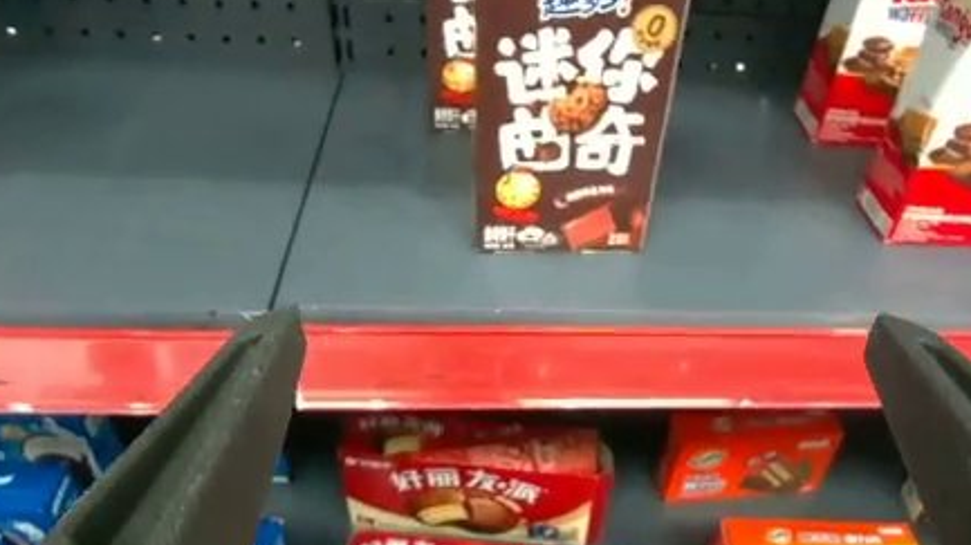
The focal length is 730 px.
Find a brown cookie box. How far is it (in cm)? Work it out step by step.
Pixel: (559, 97)
Endpoints: (477, 99), (669, 103)
Span in pixels = √((669 - 477)² + (103 - 99)²) = 192 px
Actual span ≈ 9.2 cm
Distance from the camera = focal length × actual span / span in pixels = 730 × 9.2 / 192 = 35.0 cm
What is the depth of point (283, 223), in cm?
39.3
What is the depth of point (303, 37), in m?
0.529
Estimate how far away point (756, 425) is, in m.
0.738
